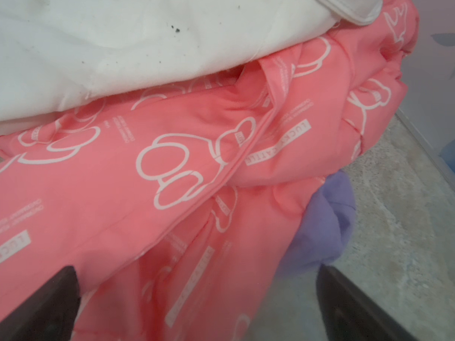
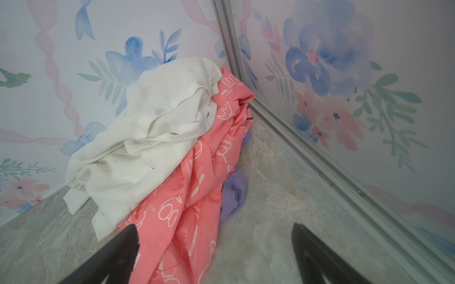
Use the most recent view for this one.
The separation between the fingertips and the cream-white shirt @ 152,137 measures 19.4 centimeters.
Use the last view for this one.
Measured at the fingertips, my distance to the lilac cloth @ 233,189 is 20.1 centimeters.
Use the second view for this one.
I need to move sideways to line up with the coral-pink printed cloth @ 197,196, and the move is 3.2 centimeters left.
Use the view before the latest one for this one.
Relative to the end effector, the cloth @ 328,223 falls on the right.
